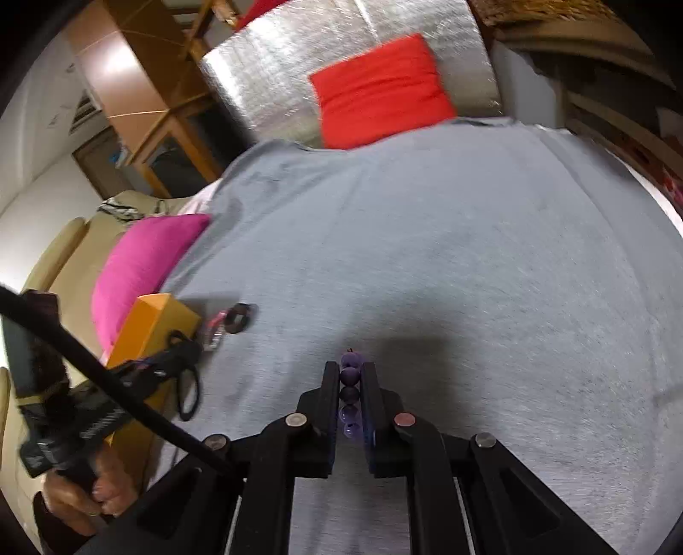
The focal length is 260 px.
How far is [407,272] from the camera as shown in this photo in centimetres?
23.3

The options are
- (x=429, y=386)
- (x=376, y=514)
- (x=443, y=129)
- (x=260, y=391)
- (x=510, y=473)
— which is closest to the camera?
(x=510, y=473)

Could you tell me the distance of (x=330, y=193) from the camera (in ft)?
1.39

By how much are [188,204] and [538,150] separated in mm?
934

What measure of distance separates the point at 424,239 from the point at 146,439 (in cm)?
42.7

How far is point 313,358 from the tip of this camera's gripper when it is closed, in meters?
0.09

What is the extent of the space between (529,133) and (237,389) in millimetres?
582

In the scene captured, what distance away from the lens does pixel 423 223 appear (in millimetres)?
268

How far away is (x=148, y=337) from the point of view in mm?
267

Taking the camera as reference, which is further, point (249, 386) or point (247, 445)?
point (249, 386)

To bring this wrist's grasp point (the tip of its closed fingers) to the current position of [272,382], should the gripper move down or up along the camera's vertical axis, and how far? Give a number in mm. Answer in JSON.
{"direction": "down", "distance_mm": 37}

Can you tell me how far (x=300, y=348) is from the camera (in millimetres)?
230

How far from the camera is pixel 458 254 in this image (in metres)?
0.22

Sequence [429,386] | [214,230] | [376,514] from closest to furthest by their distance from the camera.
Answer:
[376,514]
[429,386]
[214,230]

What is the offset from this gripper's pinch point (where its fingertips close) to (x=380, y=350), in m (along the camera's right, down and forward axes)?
(0.025, 0.002, 0.066)

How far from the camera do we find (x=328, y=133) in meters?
0.67

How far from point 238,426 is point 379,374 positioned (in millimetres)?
136

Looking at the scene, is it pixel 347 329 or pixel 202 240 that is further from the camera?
pixel 202 240

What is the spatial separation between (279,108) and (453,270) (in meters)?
0.99

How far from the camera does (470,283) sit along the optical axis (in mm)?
198

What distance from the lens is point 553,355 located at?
0.13 metres

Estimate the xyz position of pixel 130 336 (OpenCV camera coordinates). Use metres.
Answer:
(-0.416, 0.071, 0.377)

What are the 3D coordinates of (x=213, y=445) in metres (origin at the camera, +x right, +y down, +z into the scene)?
(-0.040, 0.044, 0.063)

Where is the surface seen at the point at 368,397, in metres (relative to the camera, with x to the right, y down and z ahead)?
(0.009, 0.036, 0.092)

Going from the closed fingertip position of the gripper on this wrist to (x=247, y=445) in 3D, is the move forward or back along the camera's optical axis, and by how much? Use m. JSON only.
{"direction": "back", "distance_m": 0.060}

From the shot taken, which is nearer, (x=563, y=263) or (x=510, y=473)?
(x=510, y=473)

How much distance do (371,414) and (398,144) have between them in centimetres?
53.9
